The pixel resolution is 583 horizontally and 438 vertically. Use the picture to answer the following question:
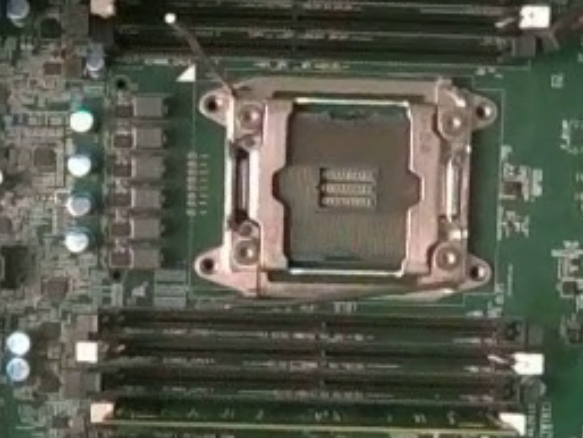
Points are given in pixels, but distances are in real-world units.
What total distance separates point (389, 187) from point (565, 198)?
6.4 centimetres

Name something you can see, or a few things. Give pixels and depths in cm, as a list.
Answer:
- seated ram (298,418): 31.6 cm

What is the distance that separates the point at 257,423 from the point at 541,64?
0.16 metres

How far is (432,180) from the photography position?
12.40 inches

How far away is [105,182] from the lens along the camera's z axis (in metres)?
0.31

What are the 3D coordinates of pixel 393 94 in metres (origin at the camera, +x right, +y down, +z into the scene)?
(0.035, -0.043, 0.318)

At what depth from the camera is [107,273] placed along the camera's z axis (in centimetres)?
31.4

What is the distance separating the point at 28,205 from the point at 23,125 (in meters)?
0.03

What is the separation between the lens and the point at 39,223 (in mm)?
313

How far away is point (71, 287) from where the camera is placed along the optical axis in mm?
313

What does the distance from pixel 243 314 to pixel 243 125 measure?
0.07 metres

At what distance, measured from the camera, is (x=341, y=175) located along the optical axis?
1.038ft

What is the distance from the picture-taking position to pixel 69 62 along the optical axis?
12.33 inches

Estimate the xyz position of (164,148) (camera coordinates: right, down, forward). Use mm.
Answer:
(-45, -24, 314)

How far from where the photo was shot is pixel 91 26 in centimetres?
29.6
